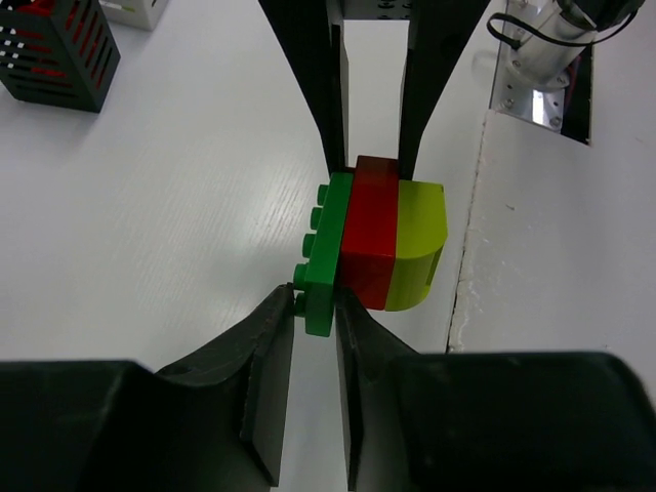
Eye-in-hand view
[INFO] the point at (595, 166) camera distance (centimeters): 45.9
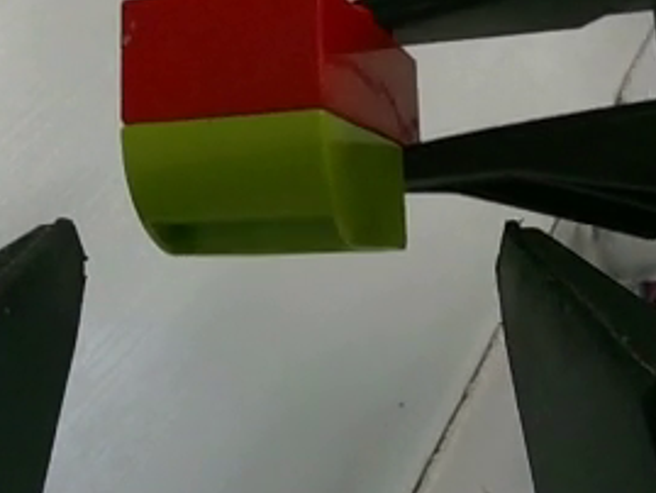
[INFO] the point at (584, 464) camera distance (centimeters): 10.6
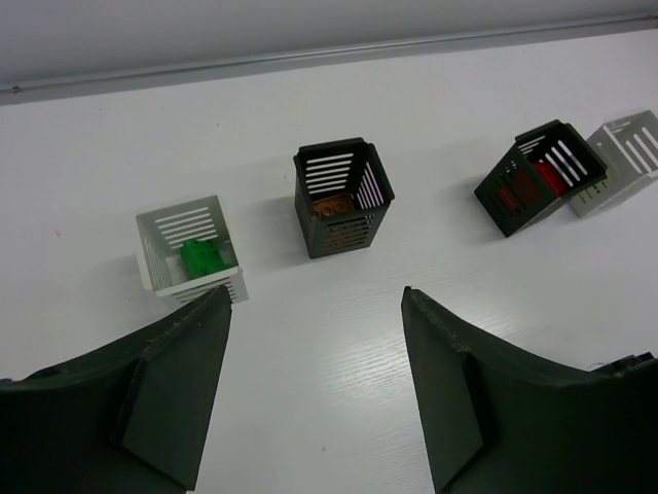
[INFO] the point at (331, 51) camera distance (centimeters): 61.8
